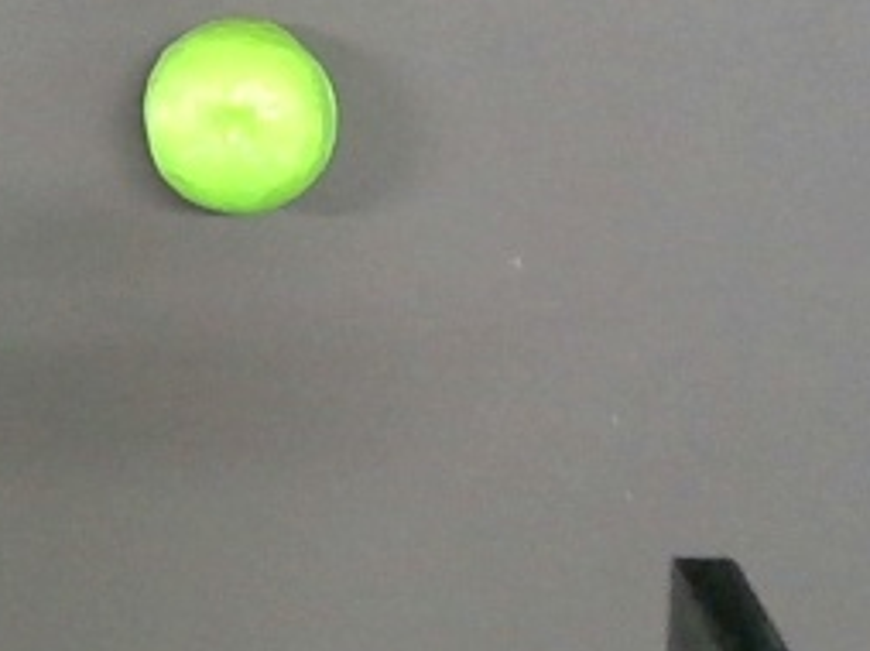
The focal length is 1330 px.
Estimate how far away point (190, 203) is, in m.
0.580
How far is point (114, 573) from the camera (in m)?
0.619
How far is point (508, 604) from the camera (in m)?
0.620
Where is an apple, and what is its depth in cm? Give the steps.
Position in the image: (238, 118)
Opposite edges: (239, 18), (239, 214)
Size in pixels = 214 − 18 = 196 px
Physical size ≈ 7.6 cm
Depth = focal length × physical size ÷ size in pixels = 1330 × 7.6 ÷ 196 = 51.6 cm
